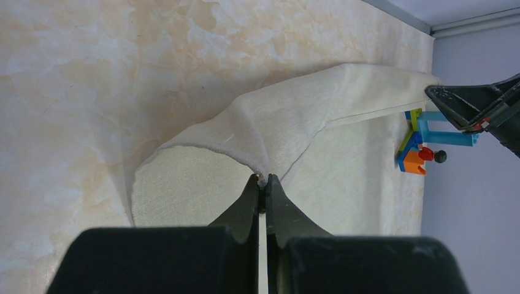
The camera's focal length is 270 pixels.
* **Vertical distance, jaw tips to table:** 116mm
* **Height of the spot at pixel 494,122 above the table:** 165mm
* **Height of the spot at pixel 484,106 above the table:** 150mm
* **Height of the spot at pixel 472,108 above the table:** 137mm
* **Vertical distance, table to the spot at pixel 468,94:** 129mm
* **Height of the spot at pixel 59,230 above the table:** 0mm
